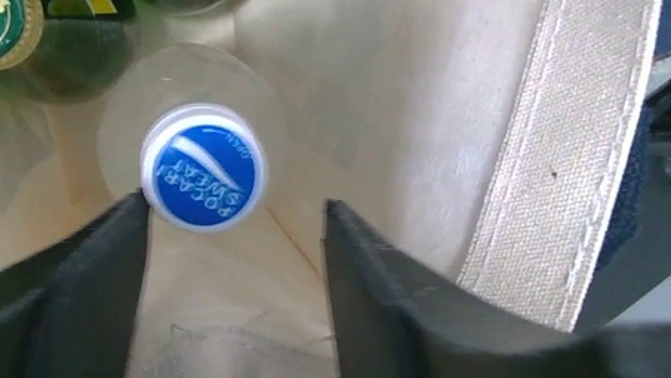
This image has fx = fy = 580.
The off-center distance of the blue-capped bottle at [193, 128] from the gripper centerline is 0.4 inches to the left.
